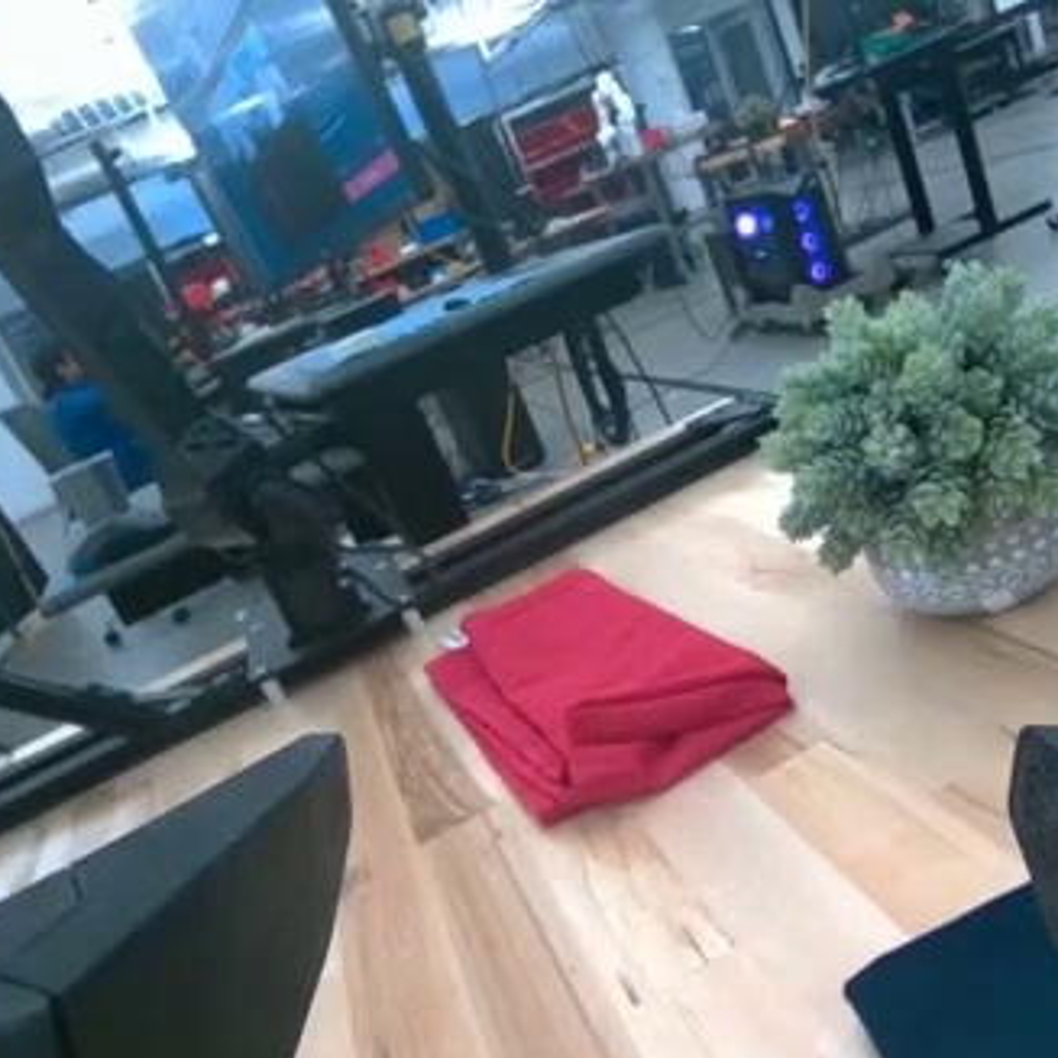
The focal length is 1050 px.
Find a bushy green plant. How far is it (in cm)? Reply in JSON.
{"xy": [936, 441], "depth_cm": 40.1}
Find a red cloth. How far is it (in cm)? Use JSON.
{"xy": [603, 716], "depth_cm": 46.2}
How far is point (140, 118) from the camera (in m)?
4.085
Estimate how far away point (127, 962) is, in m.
0.065
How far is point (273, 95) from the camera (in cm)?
114.2
